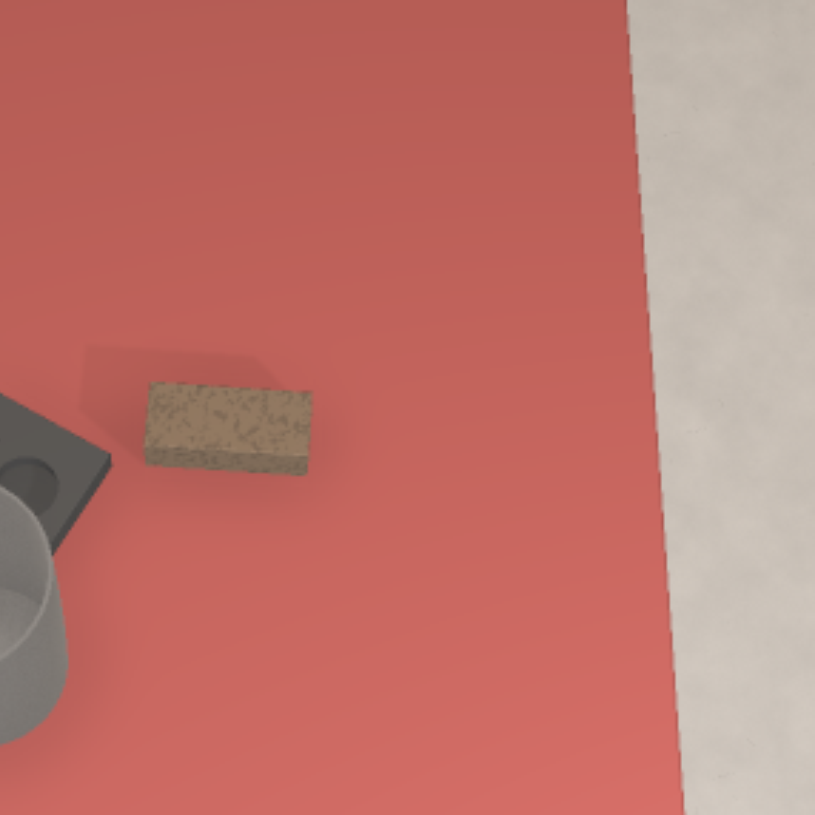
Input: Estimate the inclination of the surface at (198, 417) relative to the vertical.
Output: about 90°
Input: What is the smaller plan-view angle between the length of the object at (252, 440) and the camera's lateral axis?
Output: about 2°
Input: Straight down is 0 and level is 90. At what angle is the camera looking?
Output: about 24°
